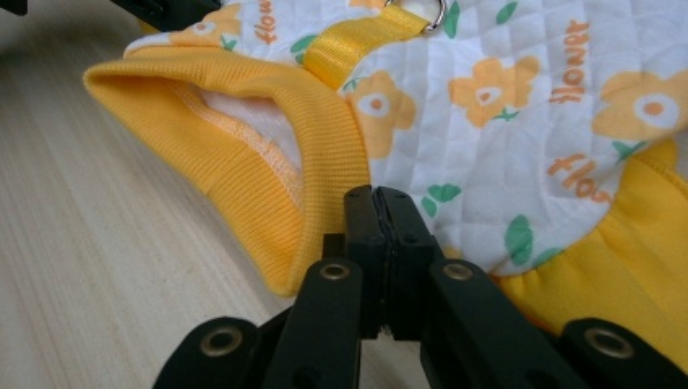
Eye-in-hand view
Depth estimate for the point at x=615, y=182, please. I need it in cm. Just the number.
8.8
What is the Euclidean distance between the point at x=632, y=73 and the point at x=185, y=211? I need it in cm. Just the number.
14.8
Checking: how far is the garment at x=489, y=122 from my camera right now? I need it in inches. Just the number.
3.9
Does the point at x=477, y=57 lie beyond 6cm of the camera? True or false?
True.
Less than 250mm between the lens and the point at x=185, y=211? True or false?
True.
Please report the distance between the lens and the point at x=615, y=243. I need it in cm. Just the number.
8.6
